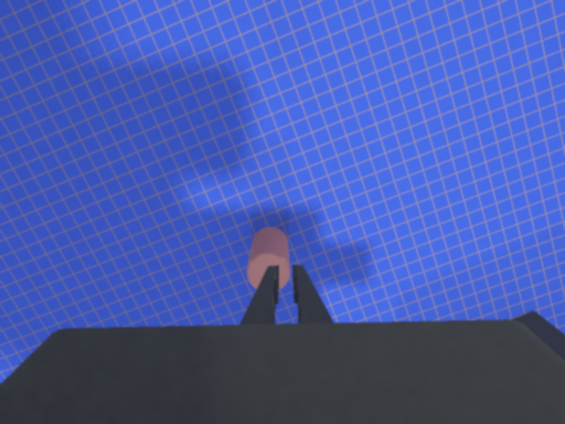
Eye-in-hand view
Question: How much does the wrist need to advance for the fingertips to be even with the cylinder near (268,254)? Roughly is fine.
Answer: approximately 0.02 m

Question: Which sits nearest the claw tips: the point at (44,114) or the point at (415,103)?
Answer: the point at (415,103)

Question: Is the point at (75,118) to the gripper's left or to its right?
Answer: left

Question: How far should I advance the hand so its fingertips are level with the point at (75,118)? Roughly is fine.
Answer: approximately 0.06 m

